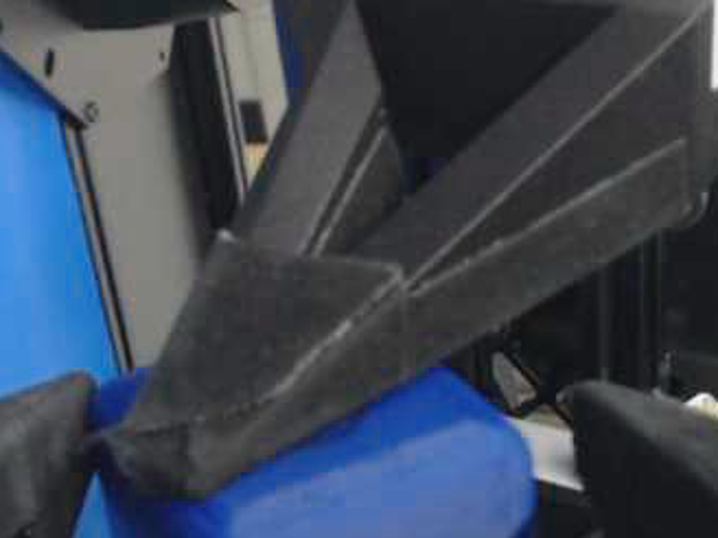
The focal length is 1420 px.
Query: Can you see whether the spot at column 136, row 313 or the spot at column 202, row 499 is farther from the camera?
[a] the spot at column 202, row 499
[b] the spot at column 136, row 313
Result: b
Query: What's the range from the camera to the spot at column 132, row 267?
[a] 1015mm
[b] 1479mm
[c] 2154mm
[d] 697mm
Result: d
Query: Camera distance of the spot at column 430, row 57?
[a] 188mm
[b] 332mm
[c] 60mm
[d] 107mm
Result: a
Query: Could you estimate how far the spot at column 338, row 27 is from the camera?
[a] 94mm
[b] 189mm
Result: b
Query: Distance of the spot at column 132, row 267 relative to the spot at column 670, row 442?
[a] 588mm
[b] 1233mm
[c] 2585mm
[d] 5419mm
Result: a
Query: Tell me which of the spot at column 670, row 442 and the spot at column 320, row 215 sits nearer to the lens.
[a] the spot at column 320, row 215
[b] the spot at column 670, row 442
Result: b
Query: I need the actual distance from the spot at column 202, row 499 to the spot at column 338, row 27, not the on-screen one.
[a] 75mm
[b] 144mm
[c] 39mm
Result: a
